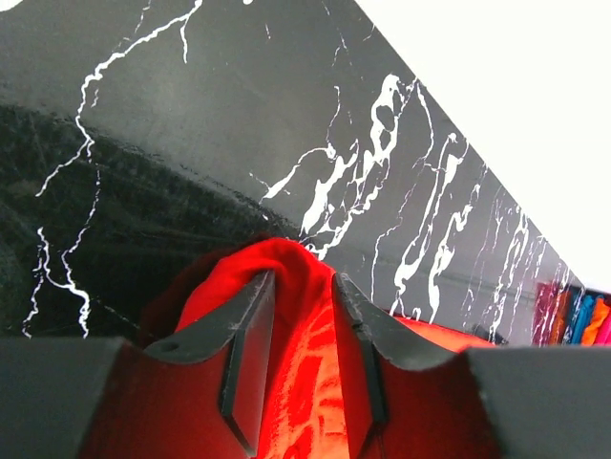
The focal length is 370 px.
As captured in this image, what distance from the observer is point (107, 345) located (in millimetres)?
34

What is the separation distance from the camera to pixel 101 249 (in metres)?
0.11

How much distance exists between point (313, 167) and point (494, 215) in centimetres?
20.3

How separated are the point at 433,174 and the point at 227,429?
0.20 m

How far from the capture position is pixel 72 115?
10.0 cm

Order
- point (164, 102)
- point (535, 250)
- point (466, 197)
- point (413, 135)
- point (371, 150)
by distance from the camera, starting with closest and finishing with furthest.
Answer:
1. point (164, 102)
2. point (371, 150)
3. point (413, 135)
4. point (466, 197)
5. point (535, 250)

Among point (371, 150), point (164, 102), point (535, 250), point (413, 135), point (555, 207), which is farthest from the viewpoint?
point (535, 250)

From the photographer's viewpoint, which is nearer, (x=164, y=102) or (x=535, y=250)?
(x=164, y=102)

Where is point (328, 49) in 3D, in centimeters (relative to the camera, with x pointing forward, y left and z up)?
(15.6, -0.9, 7.7)

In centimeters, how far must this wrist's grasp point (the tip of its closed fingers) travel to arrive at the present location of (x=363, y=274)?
5.9

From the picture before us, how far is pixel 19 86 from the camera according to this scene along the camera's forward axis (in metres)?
0.09

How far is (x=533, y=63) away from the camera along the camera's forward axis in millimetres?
164

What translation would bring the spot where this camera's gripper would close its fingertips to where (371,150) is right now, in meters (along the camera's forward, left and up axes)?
(0.036, -0.034, 0.060)

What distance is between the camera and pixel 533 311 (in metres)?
0.42

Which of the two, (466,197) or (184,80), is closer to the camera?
(184,80)

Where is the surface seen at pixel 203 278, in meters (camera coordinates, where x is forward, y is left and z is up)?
(0.136, 0.038, -0.017)

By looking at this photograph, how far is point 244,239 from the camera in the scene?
0.14 m

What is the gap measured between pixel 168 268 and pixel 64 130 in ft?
0.17

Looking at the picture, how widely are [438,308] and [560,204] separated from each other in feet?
0.47

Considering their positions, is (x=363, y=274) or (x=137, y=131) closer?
(x=137, y=131)

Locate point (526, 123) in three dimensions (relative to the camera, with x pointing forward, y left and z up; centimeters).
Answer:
(21.1, -12.6, 6.2)

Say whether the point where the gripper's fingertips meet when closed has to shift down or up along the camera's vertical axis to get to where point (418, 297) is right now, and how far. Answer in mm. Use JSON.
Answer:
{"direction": "down", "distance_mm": 23}

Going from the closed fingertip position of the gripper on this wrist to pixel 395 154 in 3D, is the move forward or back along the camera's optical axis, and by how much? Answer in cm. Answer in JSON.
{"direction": "forward", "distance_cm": 5.0}

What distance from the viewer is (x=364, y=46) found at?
170 millimetres

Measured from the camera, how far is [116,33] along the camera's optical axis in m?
0.10

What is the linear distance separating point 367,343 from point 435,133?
178 mm

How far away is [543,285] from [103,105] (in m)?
0.48
